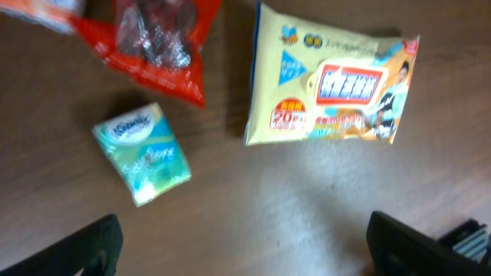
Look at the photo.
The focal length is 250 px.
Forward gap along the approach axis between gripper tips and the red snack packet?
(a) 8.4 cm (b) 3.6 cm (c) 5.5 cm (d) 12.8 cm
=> d
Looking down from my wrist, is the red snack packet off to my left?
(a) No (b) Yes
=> b
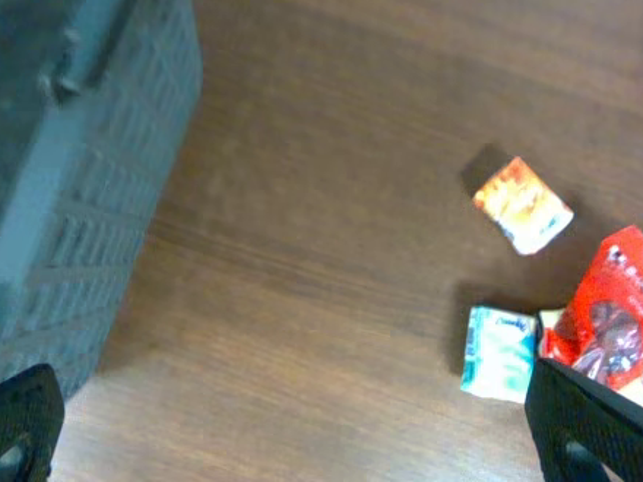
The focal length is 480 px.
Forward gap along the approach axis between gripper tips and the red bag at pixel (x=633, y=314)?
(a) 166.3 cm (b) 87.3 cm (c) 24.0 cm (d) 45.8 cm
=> c
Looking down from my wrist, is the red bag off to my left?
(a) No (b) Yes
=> a
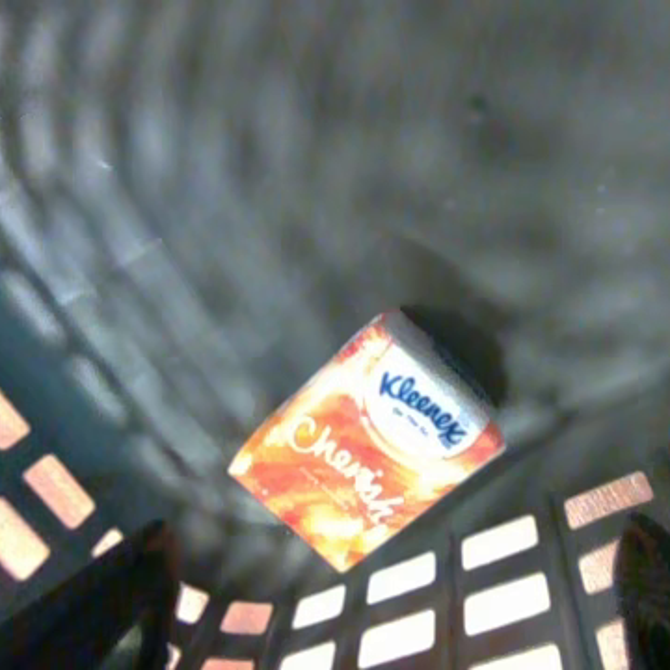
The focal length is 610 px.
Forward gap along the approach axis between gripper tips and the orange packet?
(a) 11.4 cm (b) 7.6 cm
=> b
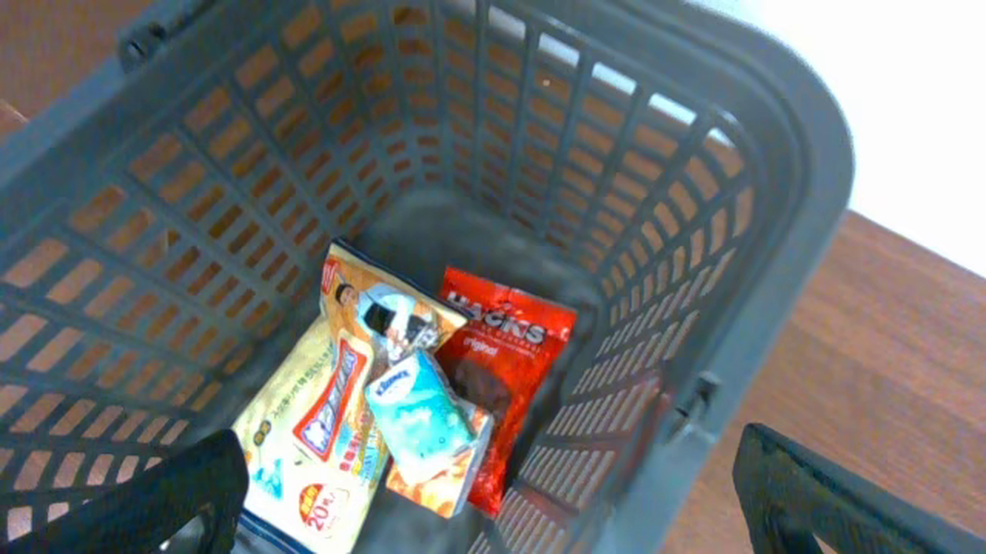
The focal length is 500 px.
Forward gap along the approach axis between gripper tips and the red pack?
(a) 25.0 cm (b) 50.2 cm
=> a
